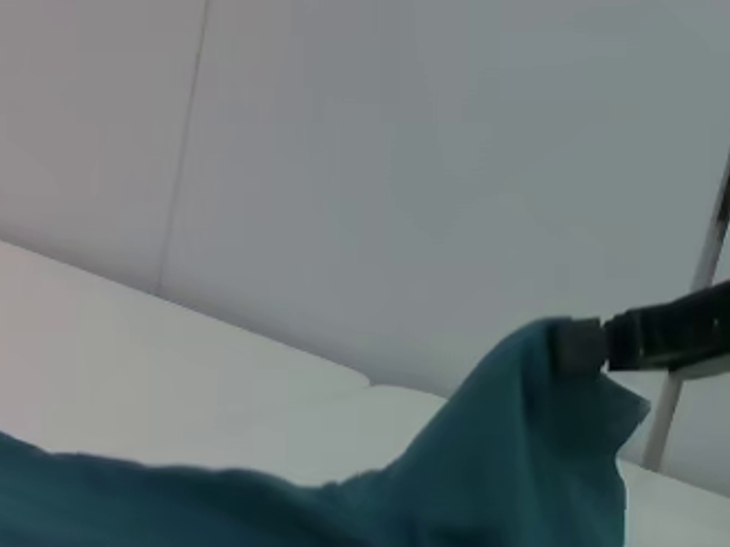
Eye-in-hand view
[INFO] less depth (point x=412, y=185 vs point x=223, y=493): point x=223, y=493
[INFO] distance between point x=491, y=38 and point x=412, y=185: 11 centimetres
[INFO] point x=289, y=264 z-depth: 93 centimetres
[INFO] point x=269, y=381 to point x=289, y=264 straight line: 13 centimetres
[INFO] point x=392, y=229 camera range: 89 centimetres
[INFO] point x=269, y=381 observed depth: 82 centimetres
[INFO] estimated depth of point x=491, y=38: 85 centimetres
